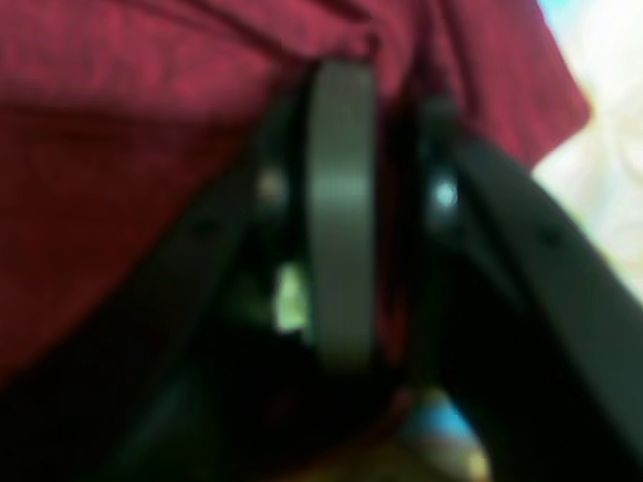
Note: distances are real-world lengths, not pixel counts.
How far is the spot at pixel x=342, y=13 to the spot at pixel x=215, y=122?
In the real scene, the spot at pixel x=342, y=13 and the spot at pixel x=215, y=122 are separated by 1 inch, point to point.
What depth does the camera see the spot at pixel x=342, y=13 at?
The camera is separated from the spot at pixel x=342, y=13 by 4 inches.
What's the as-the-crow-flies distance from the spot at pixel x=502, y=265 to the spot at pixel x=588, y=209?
Straight-line distance, the spot at pixel x=502, y=265 to the spot at pixel x=588, y=209: 2 inches.
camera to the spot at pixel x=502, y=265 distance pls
Measured from the camera, the spot at pixel x=502, y=265 is 3 inches away.
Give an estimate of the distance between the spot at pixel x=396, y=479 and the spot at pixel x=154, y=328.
distance from the spot at pixel x=396, y=479 to the spot at pixel x=154, y=328 is roughly 3 inches
